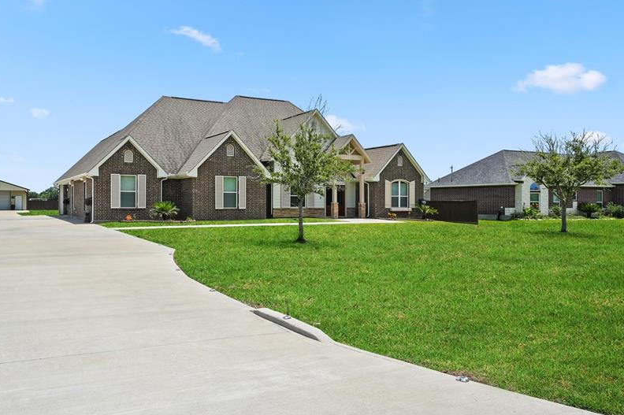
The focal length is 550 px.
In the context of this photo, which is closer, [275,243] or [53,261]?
[53,261]

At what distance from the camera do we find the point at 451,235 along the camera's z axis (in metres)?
21.2

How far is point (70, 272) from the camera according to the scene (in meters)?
11.5

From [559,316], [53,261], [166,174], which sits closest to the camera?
[559,316]

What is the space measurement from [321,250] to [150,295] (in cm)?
777

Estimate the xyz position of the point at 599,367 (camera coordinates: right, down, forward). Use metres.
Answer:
(3.05, 1.70, 6.08)

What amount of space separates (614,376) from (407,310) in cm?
306

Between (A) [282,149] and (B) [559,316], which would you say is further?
(A) [282,149]

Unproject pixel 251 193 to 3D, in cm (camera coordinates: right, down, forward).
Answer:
(-368, -87, 3357)

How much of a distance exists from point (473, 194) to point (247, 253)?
31925mm

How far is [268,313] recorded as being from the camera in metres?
7.93

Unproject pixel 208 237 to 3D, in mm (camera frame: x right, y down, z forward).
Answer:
(-3751, 1081, 19889)

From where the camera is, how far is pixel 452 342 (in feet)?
22.6

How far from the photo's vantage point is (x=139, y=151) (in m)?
31.3

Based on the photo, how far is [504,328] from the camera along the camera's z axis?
24.9ft

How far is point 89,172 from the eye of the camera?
30.4 metres

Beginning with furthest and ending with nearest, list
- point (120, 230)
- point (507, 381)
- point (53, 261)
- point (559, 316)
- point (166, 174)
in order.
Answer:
1. point (166, 174)
2. point (120, 230)
3. point (53, 261)
4. point (559, 316)
5. point (507, 381)

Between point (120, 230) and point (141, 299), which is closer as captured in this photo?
point (141, 299)

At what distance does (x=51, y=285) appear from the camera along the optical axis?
32.6ft

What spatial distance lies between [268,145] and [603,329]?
93.0ft

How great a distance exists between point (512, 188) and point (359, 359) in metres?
37.2

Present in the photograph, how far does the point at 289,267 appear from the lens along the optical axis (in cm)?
1269

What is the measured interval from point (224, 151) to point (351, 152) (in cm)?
837
